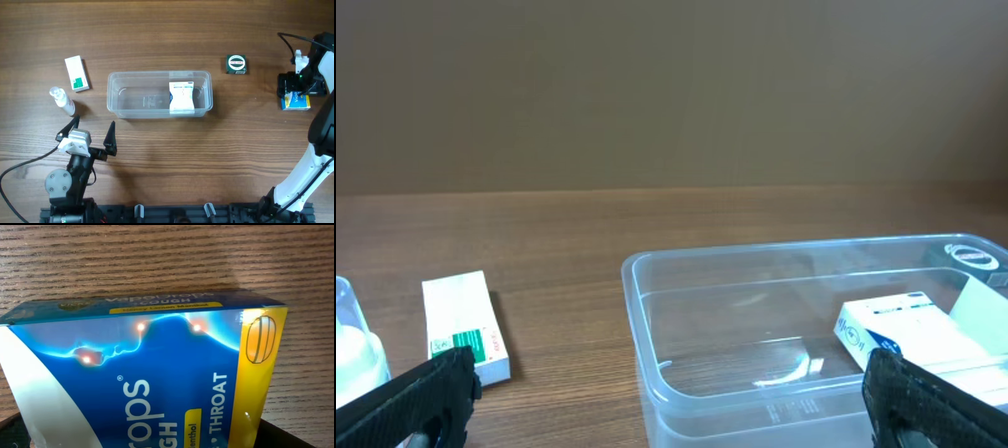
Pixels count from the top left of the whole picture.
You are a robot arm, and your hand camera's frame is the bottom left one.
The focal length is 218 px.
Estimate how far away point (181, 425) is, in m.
0.07
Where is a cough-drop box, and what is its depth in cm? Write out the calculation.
Position in the image: (142, 378)
Endpoints: (7, 378), (270, 378)
Size in pixels = 270 − 7 = 263 px
Real size ≈ 7.8 cm
Distance = focal length × real size / size in pixels = 218 × 7.8 / 263 = 6.5 cm
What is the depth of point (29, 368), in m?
0.06
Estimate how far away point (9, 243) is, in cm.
7.5
